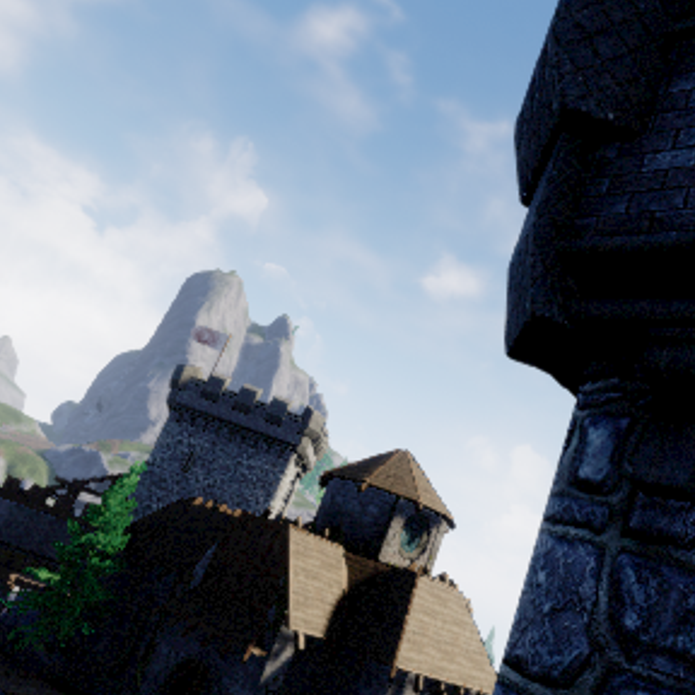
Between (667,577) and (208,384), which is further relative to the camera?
(208,384)

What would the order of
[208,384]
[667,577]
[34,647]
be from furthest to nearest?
[208,384]
[34,647]
[667,577]

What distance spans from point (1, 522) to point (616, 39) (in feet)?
206

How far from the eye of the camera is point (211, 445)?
6013 centimetres

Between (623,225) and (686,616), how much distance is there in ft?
7.15

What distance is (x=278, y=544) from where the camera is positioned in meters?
30.2

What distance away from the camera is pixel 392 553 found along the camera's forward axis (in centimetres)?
3274

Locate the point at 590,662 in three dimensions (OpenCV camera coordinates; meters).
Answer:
(1.26, 1.60, 3.91)

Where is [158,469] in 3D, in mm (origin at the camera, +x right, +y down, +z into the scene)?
(-13211, 8666, 59686)

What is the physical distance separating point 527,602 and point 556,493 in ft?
2.11

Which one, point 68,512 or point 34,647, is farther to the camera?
point 68,512

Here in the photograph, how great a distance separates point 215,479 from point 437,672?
33.3m

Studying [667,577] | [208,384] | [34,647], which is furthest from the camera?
[208,384]

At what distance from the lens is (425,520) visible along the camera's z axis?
34146 mm

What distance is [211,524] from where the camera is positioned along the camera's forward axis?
4046cm

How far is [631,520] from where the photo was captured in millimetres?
4079

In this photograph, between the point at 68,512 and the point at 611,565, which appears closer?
the point at 611,565

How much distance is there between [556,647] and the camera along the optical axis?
407 centimetres

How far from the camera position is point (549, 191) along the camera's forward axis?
15.6 ft

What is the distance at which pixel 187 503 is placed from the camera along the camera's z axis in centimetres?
4345

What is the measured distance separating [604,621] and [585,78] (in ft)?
10.7

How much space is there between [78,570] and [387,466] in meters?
16.1

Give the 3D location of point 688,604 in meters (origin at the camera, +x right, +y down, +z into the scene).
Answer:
(1.70, 1.26, 3.68)
